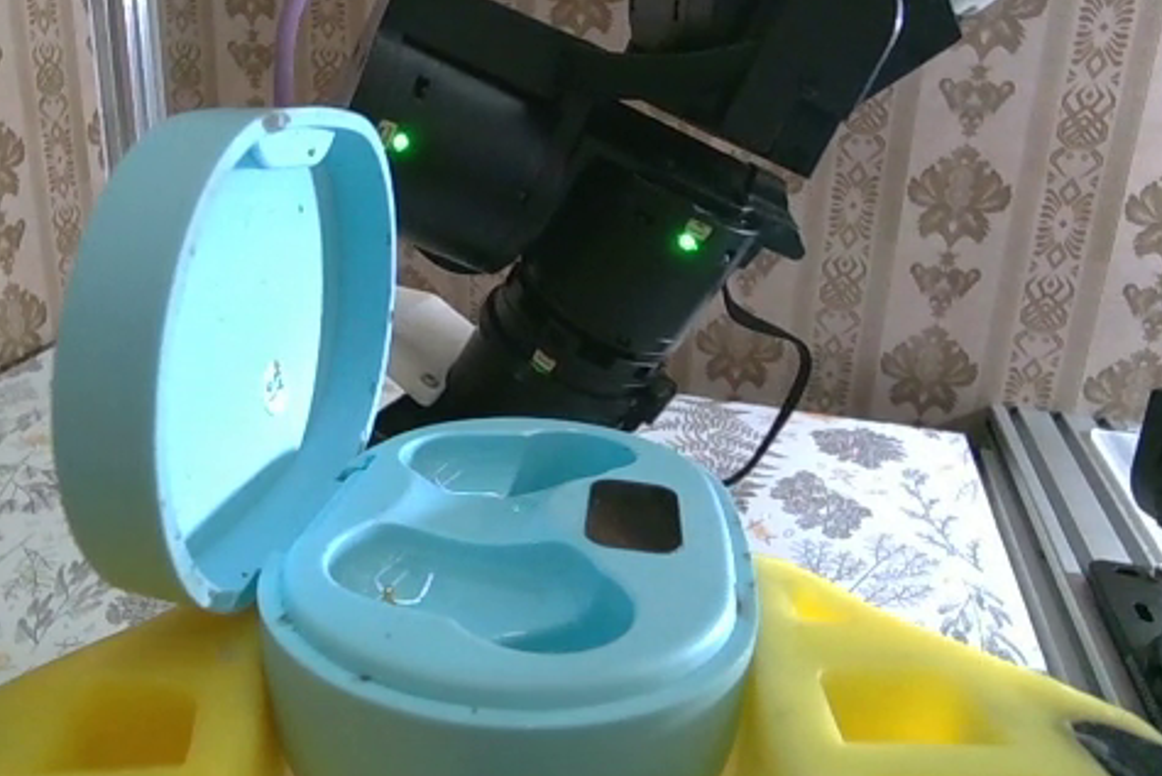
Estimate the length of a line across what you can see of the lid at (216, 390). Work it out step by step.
Actual size: about 3.6 cm
Edge pixels: (193, 604), (248, 110)
Apparent size = sqrt((248 - 193)^2 + (604 - 110)^2) = 497 px
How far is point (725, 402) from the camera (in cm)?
70.7
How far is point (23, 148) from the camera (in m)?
0.751
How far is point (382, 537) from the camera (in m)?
0.080
